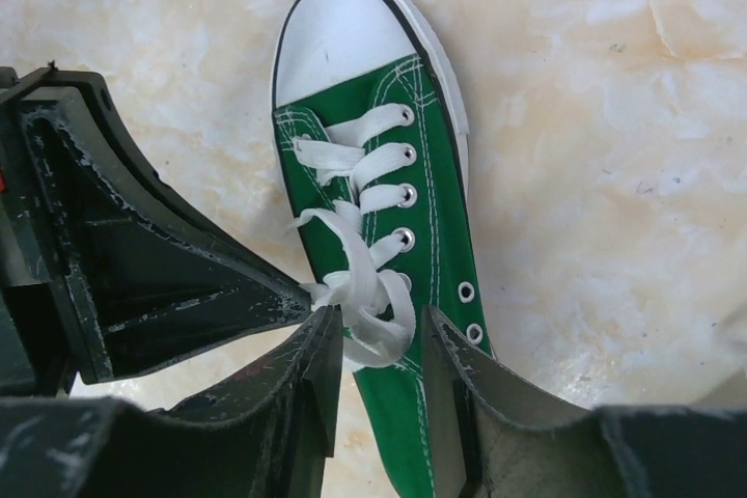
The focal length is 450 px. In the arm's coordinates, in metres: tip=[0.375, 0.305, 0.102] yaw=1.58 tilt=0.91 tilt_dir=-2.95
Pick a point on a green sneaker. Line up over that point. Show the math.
Green sneaker: pixel (369, 116)
Spot straight below the gripper: (386, 310)
Gap right in the image ≈ -0.009 m
Gap up in the image ≈ 0.074 m
Image right, in the arm's axes = (cos(yaw), sin(yaw)) = (cos(1.58), sin(1.58)) = (-0.009, 1.000)
Image up, in the arm's axes = (-sin(yaw), cos(yaw)) = (-1.000, -0.009)
Move = gap right × image right + gap up × image up = -0.009 × (-0.009, 1.000) + 0.074 × (-1.000, -0.009) = (-0.074, -0.010) m
New position = tip + move = (0.375, 0.305) + (-0.074, -0.010) = (0.301, 0.295) m
Length of the move = √((-0.074)² + (-0.010)²) = 0.075 m
Lined up to begin with (within 0.02 m)? 0.075 ≥ 0.02, so no
